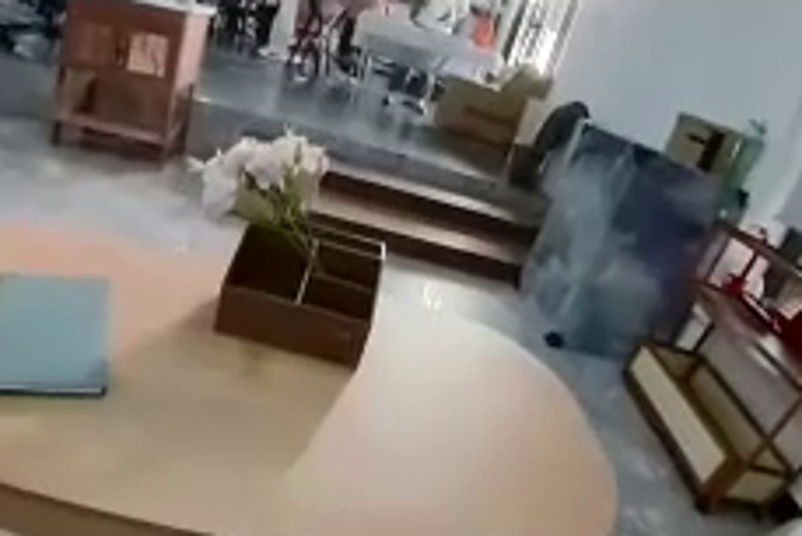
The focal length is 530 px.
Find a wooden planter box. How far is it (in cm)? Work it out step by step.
Pixel: (320, 317)
Edge pixels: (230, 268), (372, 306)
Apparent size = sqrt((372 - 230)^2 + (306 - 268)^2) = 147 px
Real size ≈ 19.0 cm
Distance = focal length * real size / apparent size = 530 * 19.0 / 147 = 68.5 cm
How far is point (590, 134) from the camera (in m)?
1.930
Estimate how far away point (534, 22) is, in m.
4.089
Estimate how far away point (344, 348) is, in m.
0.654
